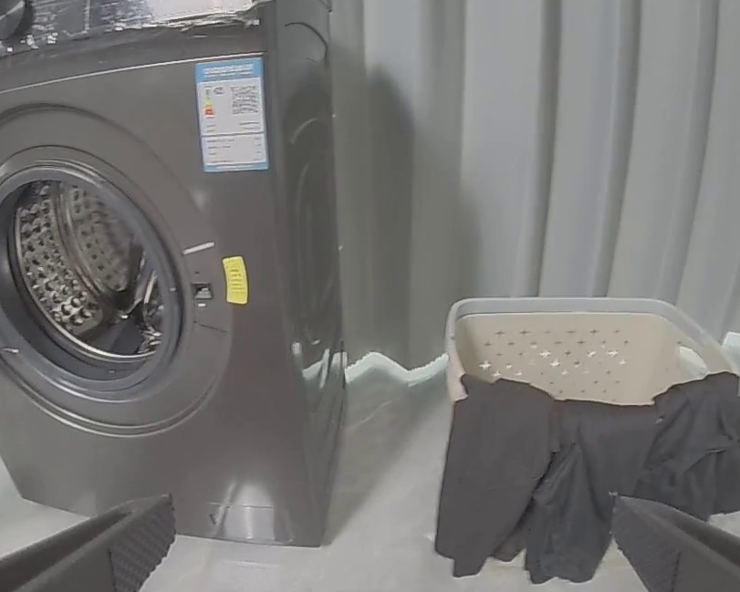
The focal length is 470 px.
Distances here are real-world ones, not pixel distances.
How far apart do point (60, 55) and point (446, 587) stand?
0.85m

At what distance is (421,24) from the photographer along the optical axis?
828mm

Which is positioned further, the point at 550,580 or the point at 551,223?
the point at 551,223

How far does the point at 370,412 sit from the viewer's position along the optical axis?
104.9 cm

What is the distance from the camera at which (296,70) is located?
0.52m

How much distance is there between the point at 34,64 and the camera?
1.380 feet

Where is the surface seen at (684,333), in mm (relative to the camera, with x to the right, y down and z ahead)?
(487, 64, 653)

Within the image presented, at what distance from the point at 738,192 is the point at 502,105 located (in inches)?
24.75

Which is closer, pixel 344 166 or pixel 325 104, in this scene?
pixel 325 104

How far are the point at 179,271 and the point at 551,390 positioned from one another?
0.63 m

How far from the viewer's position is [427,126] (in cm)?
92.5

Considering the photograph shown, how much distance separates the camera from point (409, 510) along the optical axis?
795mm

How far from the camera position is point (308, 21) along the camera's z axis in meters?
0.57

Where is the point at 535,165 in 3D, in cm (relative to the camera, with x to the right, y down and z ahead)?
(34.4, -27.0, 93.5)

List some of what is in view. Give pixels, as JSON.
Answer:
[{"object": "washing machine", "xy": [128, 239]}]

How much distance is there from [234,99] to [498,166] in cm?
69.4

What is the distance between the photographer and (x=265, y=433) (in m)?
0.61

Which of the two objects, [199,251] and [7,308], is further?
[7,308]
